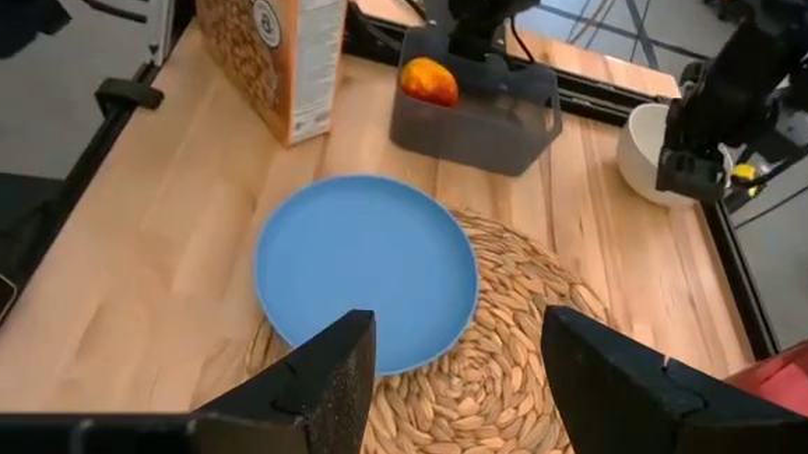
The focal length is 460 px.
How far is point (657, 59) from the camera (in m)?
2.793
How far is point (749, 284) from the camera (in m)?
0.563
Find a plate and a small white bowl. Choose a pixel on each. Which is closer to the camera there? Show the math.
Plate: at (364, 246), depth ~ 43.2 cm
Small white bowl: at (640, 138), depth ~ 61.5 cm
Comparison: 43.2 < 61.5
Closer to the camera: plate
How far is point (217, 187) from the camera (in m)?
0.451
